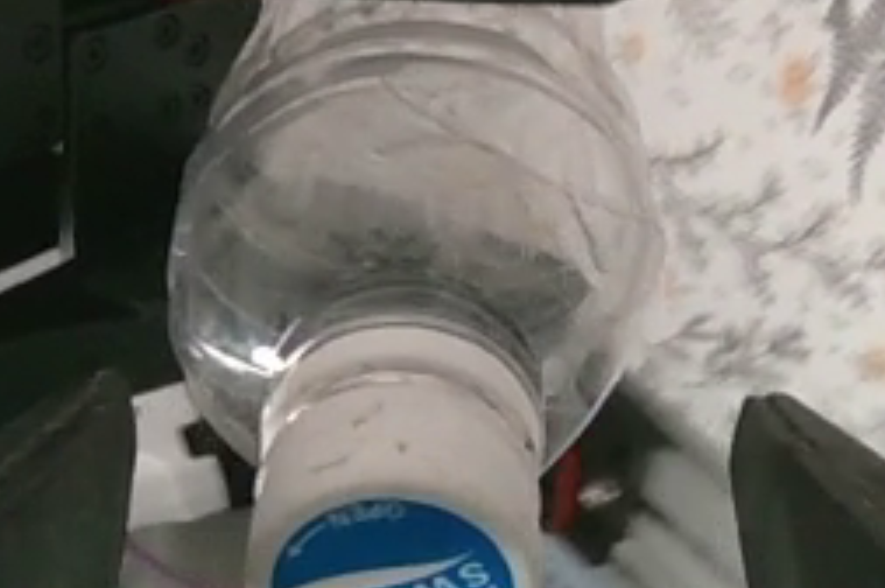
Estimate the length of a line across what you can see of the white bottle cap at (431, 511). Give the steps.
Actual size ~ 2.8 cm
Edge pixels: (257, 507), (537, 514)
Size in pixels = sqrt((537 - 257)**2 + (514 - 507)**2) = 280 px
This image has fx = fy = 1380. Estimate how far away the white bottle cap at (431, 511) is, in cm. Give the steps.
Distance from the camera = focal length * actual size / size in pixels = 1380 * 2.8 / 280 = 13.8 cm
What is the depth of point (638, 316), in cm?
18.5
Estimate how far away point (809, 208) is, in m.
0.46
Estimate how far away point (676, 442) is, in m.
0.52
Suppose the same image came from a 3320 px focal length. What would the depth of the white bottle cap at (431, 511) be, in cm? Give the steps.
Distance from the camera = focal length * actual size / size in pixels = 3320 * 2.8 / 280 = 33.2 cm
